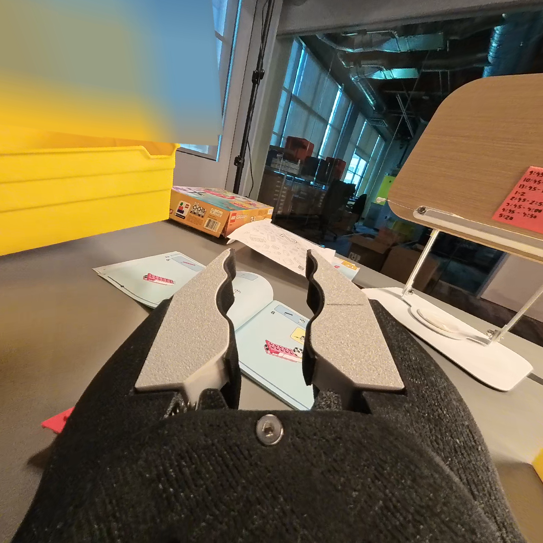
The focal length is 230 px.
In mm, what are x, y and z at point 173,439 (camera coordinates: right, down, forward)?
(-21, 36, 49)

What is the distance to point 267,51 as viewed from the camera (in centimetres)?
287.1

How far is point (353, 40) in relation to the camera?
305.2cm

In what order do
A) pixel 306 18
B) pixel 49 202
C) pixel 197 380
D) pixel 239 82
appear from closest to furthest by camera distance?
pixel 197 380 < pixel 49 202 < pixel 306 18 < pixel 239 82

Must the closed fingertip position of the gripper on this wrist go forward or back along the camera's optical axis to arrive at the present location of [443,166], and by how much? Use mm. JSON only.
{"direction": "forward", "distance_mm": 213}

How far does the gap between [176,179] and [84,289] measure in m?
3.284

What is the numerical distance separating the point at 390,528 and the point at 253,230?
0.425m

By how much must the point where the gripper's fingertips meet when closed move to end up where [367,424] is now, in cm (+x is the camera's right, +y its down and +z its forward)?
(2.2, 4.8, -10.2)

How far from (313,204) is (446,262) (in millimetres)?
2501

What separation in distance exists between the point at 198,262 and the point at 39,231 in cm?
18.5

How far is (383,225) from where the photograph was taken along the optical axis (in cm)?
461.9

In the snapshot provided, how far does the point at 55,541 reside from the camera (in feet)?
0.121

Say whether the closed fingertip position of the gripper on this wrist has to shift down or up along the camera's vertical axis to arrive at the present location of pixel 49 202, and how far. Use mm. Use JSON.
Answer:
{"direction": "up", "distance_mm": 47}

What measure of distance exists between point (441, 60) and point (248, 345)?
4790 millimetres

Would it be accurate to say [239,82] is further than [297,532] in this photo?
Yes

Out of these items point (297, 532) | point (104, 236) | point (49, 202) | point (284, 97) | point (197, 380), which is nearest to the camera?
point (297, 532)

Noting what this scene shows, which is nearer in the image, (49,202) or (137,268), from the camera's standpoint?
(49,202)

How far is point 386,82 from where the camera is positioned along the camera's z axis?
4.045 m

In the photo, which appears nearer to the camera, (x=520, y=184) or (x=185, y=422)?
(x=185, y=422)

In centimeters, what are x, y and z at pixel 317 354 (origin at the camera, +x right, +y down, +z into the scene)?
(1.4, 2.6, 7.1)

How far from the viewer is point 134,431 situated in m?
0.054

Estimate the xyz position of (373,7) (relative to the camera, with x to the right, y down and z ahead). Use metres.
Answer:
(1.011, -2.614, 2.258)

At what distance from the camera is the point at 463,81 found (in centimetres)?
350.1

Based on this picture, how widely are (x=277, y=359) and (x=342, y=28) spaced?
3662 mm

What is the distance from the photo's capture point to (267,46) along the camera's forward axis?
9.366 ft

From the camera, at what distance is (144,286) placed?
0.895ft

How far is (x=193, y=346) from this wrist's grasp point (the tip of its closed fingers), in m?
0.091
